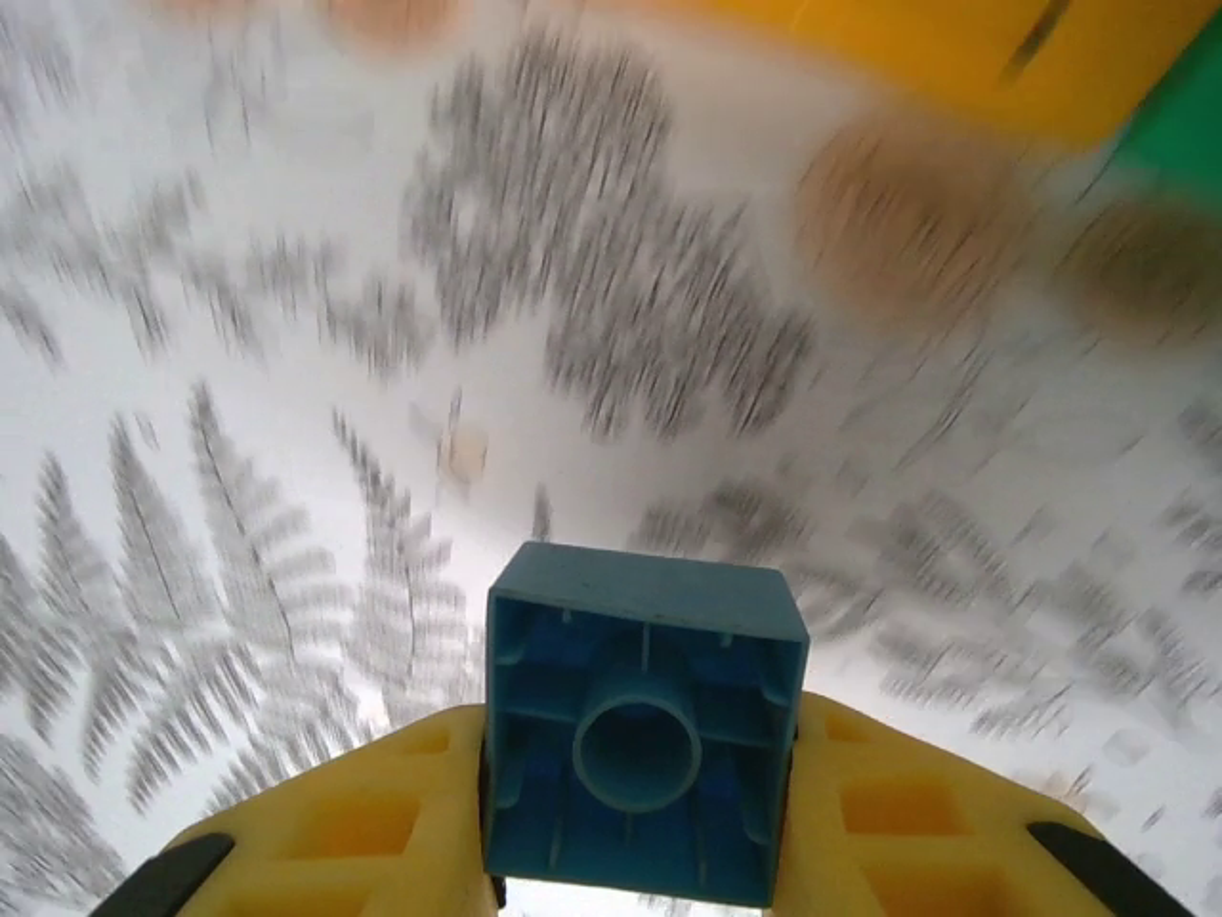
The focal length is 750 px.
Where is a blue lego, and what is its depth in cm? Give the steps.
Location: (646, 673)
Opposite edges: (487, 704), (792, 742)
Span in pixels = √((792 − 487)² + (742 − 704)²) = 307 px
Actual span ≈ 3.1 cm
Distance from the camera = focal length × actual span / span in pixels = 750 × 3.1 / 307 = 7.6 cm
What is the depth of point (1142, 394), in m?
0.129
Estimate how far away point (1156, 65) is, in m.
0.124
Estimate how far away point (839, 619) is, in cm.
13.9
